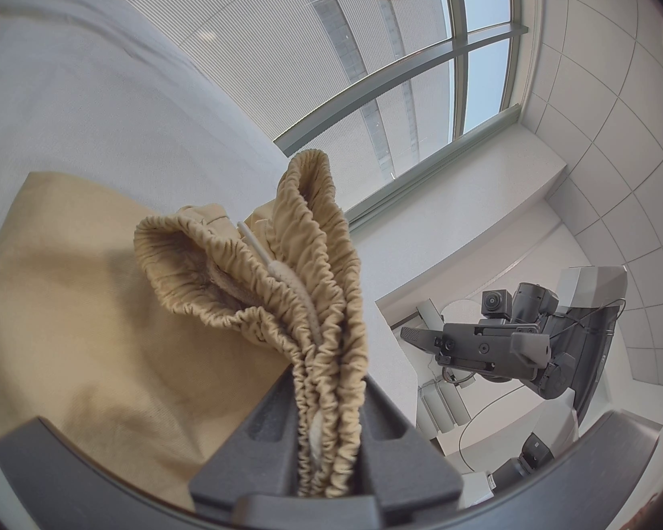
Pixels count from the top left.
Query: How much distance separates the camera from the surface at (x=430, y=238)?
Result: 1.9 m
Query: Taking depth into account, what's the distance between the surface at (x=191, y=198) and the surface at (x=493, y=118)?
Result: 2.8 m
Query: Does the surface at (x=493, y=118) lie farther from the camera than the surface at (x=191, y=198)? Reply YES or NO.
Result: YES
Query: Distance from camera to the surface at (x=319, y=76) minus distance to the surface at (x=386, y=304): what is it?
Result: -1.4 m
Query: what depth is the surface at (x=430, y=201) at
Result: 1.9 m
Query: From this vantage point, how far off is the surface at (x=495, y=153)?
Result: 1.7 m
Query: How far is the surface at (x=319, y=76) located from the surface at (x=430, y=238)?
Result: 1.6 m
